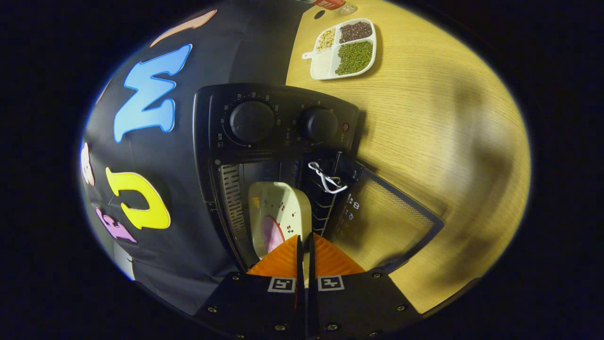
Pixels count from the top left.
Looking through the camera, the electric oven at x=278, y=123 is about 12.1cm away.
Taking depth into account, the point at x=365, y=72 and the electric oven at x=278, y=123 are 15.0cm apart.
Out of the point at x=283, y=106 and the point at x=365, y=72, the one further from the camera is the point at x=365, y=72.
The range from the camera to the point at x=331, y=156 is 17.2cm.
The estimated depth of the point at x=218, y=125 from the camera is 10.0cm.
The estimated depth of the point at x=331, y=126 from the camera is 13.4cm.
Taking depth into account, the point at x=283, y=106 and the point at x=218, y=125 are 5.7cm apart.
The point at x=331, y=126 and the point at x=331, y=156 are 4.8cm apart.
